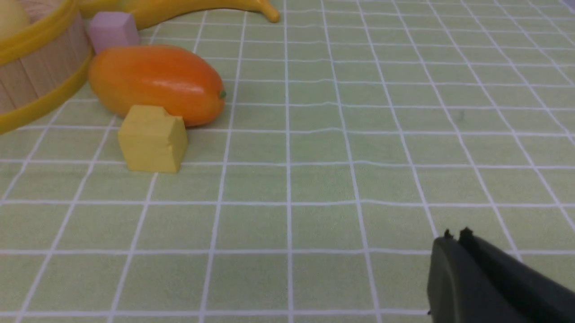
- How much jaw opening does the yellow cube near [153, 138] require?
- About 5.1 centimeters, judging by the image.
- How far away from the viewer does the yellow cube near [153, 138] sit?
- Its depth is about 28.3 centimeters.
